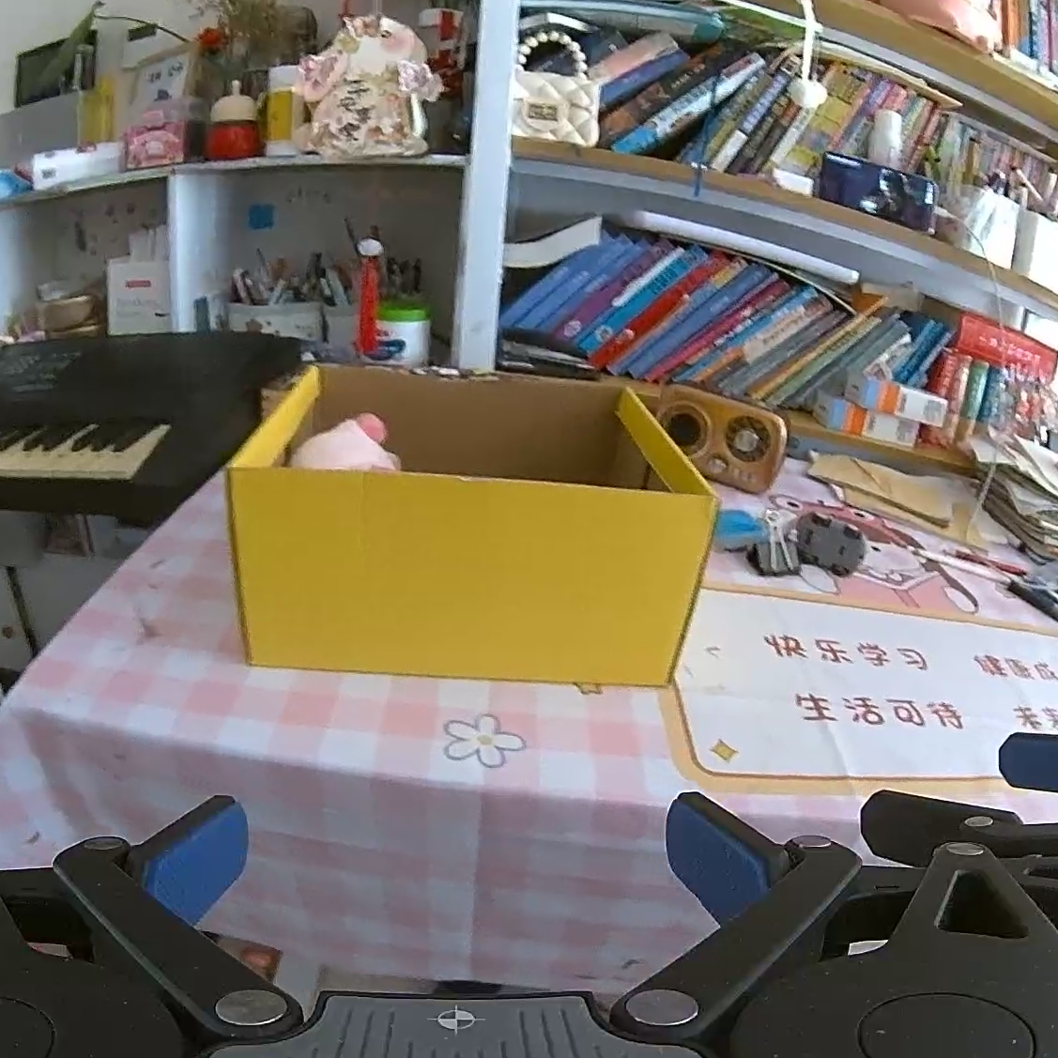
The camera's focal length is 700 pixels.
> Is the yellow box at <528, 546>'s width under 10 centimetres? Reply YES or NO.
NO
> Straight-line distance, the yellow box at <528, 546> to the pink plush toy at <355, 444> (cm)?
Around 13.8 centimetres.
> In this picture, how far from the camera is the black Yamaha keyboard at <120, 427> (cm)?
65.5 centimetres, roughly.
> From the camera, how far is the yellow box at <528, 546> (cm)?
It's roughly 33.5 centimetres from the lens.
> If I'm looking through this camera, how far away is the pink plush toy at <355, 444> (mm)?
Looks like 406 millimetres.
